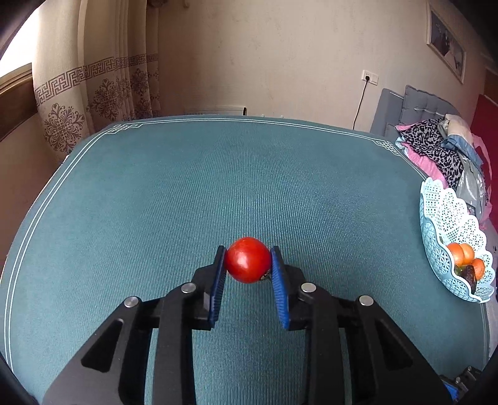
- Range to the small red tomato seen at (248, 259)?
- 10.7 centimeters
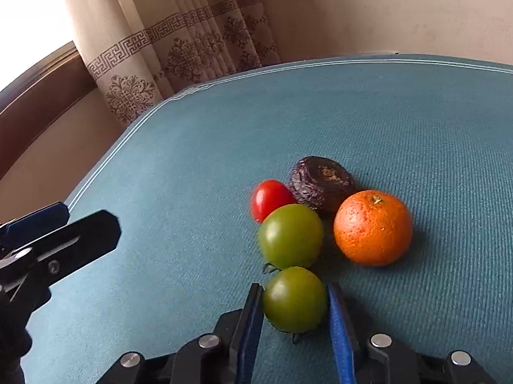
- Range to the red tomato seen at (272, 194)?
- 15.2 centimeters
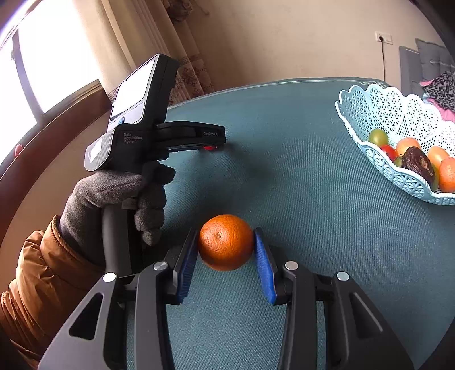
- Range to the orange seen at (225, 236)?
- 10.6 centimeters
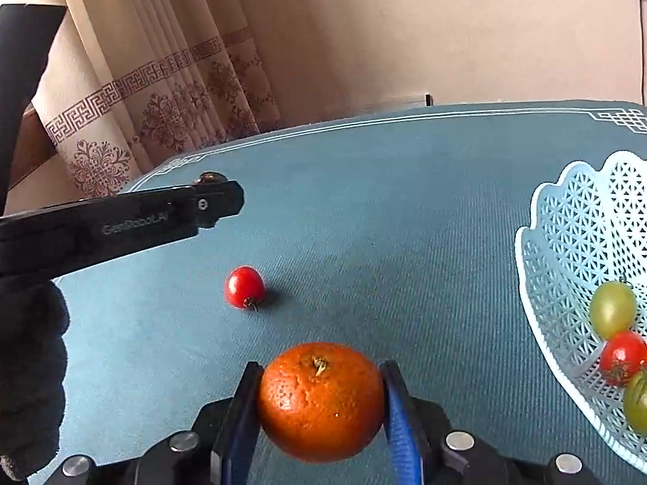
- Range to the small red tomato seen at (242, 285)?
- 24.8 centimeters
